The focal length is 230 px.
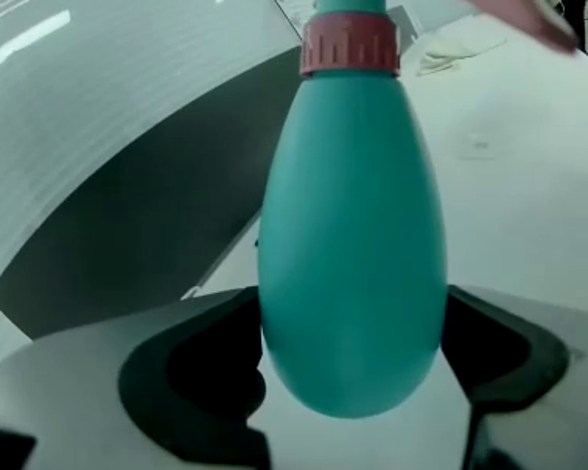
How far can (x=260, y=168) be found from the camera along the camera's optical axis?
476mm

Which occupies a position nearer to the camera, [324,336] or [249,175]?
[324,336]

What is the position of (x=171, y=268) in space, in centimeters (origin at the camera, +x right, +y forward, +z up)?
(-20.2, 39.6, -6.0)

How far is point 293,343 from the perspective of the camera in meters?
0.074

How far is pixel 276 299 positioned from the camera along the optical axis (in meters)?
0.073

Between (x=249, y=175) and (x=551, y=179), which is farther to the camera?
(x=249, y=175)

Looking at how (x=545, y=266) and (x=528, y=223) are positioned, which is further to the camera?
(x=528, y=223)

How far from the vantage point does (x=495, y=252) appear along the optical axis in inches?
5.45

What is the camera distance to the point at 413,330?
0.208 ft

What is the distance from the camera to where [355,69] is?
0.049 meters

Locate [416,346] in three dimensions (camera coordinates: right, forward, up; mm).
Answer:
(35, 65, -36)

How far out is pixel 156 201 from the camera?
1.216 feet

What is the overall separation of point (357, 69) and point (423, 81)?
0.592 meters

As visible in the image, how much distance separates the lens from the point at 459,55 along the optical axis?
1.191ft

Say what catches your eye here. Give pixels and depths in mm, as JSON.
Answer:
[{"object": "pink collar", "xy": [352, 42], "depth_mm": 46}]

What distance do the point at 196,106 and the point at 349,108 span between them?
432mm

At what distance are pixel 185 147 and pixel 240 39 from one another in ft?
1.066

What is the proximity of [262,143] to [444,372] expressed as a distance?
18.58 inches
